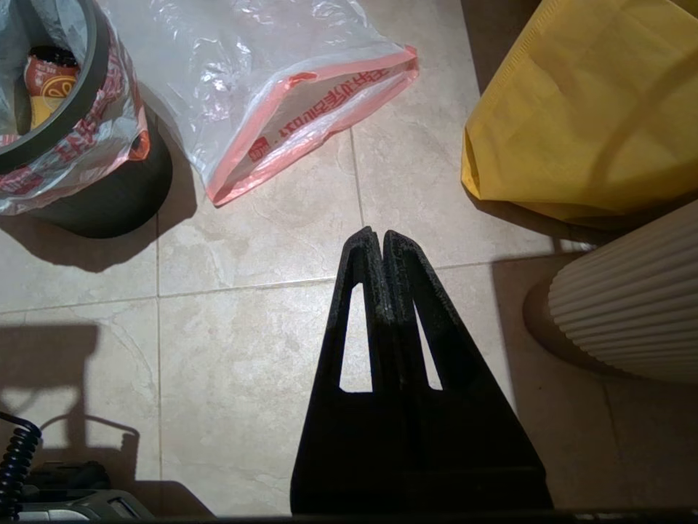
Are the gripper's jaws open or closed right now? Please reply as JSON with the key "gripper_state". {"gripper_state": "closed"}
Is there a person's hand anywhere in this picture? No, none in view.
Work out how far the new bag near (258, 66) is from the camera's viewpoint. 65.1 cm or so.
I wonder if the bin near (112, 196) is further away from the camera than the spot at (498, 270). no
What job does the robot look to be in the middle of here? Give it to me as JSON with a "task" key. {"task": "apparently tidying up rubbish or handling bin bags on a tiled floor"}
